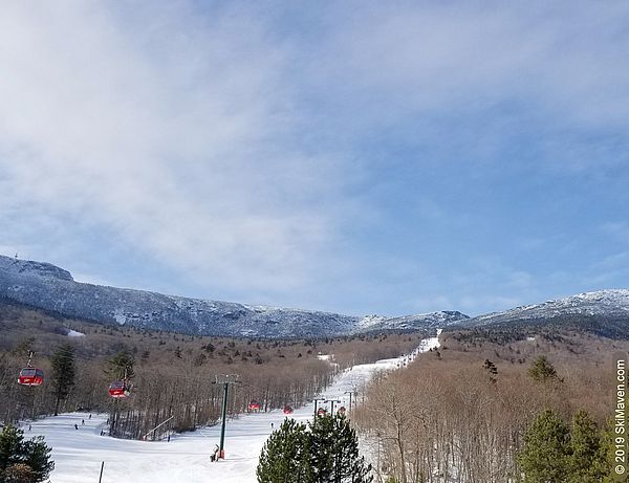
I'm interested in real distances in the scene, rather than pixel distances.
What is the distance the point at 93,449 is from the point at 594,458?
178 ft

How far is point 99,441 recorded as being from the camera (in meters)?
73.1

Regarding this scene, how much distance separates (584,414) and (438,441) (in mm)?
32748

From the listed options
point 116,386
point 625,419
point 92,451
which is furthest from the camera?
point 92,451

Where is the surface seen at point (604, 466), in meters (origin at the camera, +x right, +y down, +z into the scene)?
(16.99, 13.21, 32.59)

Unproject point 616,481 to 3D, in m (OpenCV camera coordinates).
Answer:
(15.93, 12.65, 29.30)

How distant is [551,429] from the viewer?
40.2 metres

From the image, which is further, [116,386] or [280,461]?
[116,386]

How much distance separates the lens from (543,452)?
39.7 metres

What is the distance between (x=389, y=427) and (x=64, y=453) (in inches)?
1406

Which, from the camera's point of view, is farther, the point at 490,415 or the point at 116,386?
the point at 490,415

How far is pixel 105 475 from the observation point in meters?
51.5

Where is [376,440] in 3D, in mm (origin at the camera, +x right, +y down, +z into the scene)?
(7908, 25251, 70500)

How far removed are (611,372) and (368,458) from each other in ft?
115

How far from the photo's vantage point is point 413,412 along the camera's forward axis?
57562 millimetres

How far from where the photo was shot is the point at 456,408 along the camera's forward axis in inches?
2805

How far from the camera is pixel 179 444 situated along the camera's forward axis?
79562mm

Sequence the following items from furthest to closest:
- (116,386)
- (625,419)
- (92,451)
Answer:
(92,451)
(116,386)
(625,419)

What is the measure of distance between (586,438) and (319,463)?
723 inches

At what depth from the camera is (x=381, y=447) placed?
243 feet

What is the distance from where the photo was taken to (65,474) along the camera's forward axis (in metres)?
50.3

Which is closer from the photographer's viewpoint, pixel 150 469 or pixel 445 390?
pixel 150 469

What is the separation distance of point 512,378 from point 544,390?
14342mm
